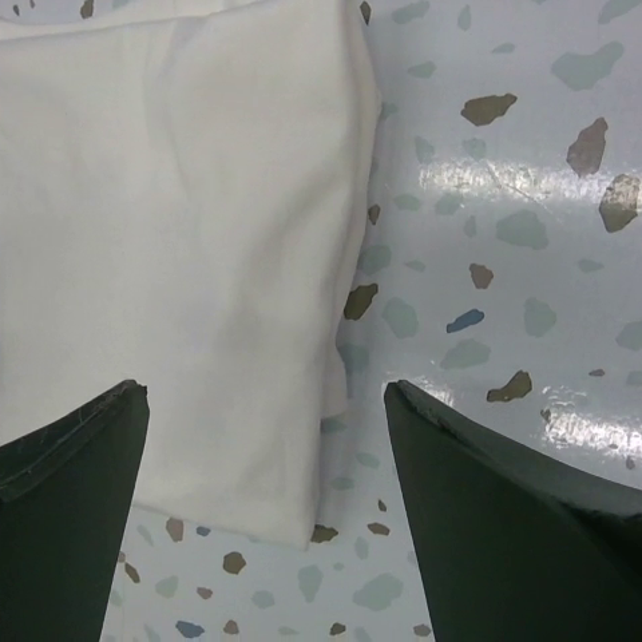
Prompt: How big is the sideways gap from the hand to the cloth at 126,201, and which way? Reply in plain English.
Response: For the cloth at 126,201: 6.8 centimetres to the left.

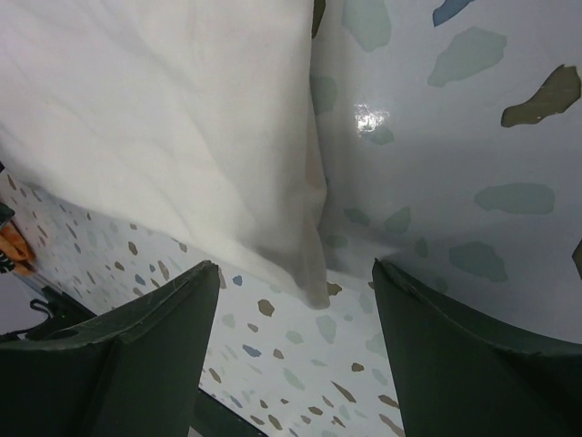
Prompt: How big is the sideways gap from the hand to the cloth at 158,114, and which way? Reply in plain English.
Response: For the cloth at 158,114: 6.8 centimetres to the left.

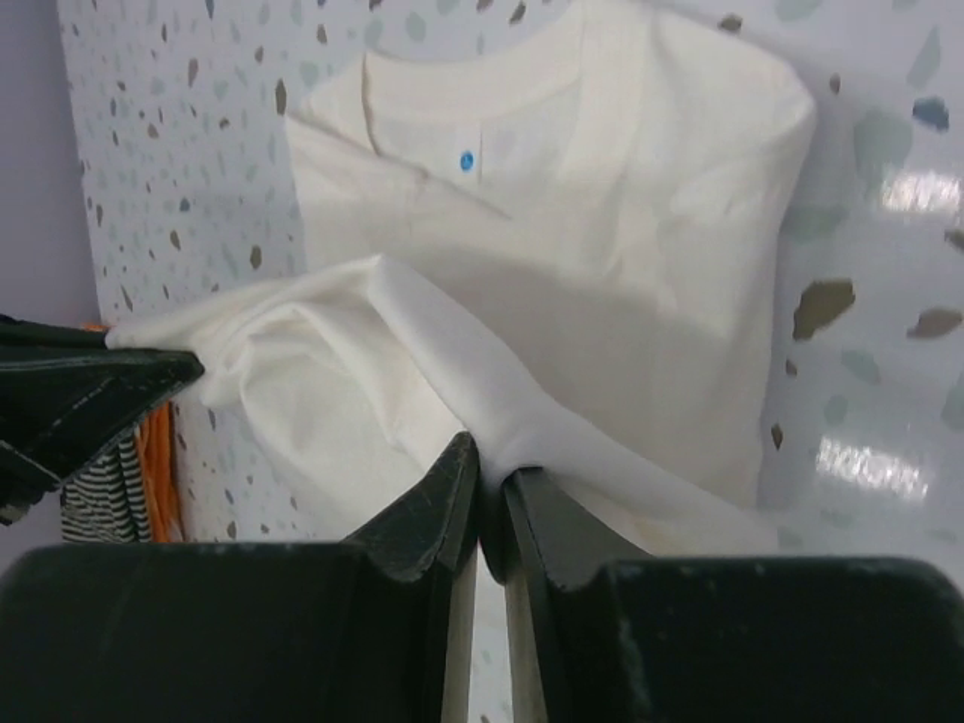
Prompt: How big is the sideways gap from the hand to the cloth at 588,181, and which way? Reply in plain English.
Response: For the cloth at 588,181: 4.0 centimetres to the right.

